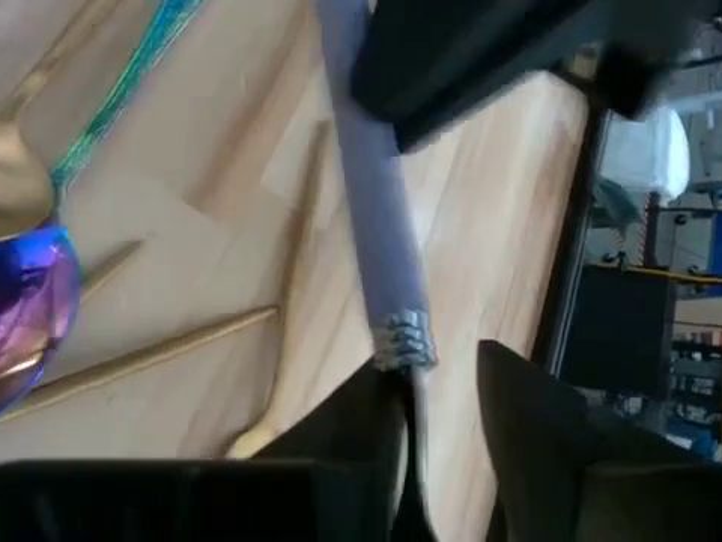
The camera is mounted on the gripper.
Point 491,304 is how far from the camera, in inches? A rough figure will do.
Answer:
14 inches.
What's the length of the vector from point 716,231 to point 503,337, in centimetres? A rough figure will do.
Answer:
404 centimetres.
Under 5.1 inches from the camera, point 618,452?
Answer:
Yes.
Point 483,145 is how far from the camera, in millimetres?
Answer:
340 millimetres.
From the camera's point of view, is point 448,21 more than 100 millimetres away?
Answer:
No.
